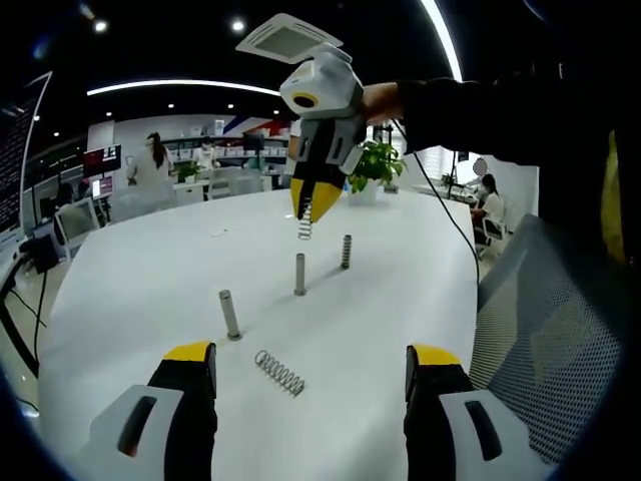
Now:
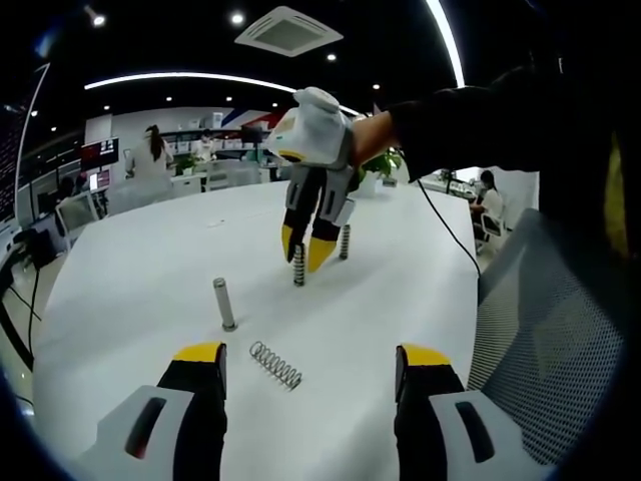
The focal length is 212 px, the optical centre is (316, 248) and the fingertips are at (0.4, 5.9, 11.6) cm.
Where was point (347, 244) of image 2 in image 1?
[348, 253]
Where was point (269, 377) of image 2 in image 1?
[273, 385]
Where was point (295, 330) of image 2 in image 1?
[299, 339]
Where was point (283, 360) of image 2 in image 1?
[287, 368]
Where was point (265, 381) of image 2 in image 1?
[270, 388]
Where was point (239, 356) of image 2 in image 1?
[244, 364]
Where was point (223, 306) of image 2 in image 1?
[229, 316]
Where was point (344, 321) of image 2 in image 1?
[346, 329]
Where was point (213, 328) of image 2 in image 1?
[218, 337]
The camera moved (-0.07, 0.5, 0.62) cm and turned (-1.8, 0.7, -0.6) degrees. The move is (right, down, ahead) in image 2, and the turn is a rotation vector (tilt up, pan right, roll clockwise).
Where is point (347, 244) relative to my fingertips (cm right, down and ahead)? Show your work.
Same point in image 1: (348, 253)
Lens distortion: small
Without the rotation = (348, 253) rotated by (1.8, -0.7, 0.6) degrees = (345, 247)
Parallax in y = 247 − 244 = 3 px, too small to triangulate
Depth ≈ 35.8 cm
Right of the camera ≈ 5.1 cm
Down from the camera ≈ -0.8 cm
From the fingertips = (right, down, depth) − fingertips = (5.1, -0.8, 35.8) − (0.4, 5.9, 11.6) = (4.7, -6.7, 24.2) cm
Would the fingertips close on that exact spot? no
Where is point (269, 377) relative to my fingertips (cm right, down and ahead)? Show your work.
Same point in image 1: (273, 385)
Lens distortion: too large to triangulate
Depth ≈ 15.2 cm
Right of the camera ≈ -4.0 cm
Down from the camera ≈ 10.9 cm
From the fingertips = (right, down, depth) − fingertips = (-4.0, 10.9, 15.2) − (0.4, 5.9, 11.6) = (-4.4, 5.0, 3.6) cm
Would the fingertips close on that exact spot? no
